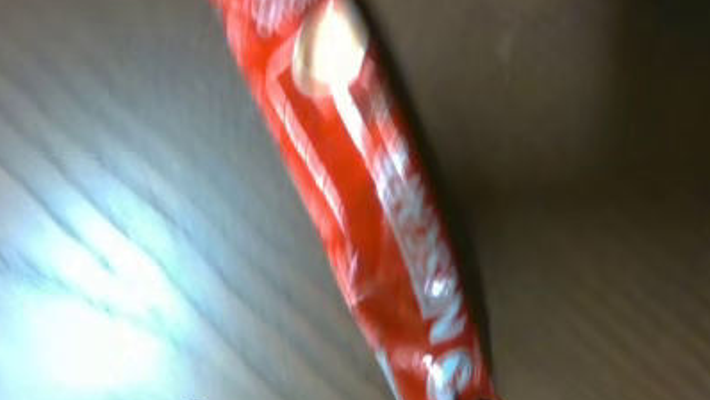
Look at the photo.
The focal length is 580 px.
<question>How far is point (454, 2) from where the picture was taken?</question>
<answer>I'd estimate 14.7 centimetres.</answer>
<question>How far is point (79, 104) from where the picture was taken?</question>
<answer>I'd estimate 15.0 centimetres.</answer>
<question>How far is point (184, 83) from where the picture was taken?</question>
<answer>I'd estimate 14.9 centimetres.</answer>
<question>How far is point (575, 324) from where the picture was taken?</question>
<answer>I'd estimate 15.6 centimetres.</answer>
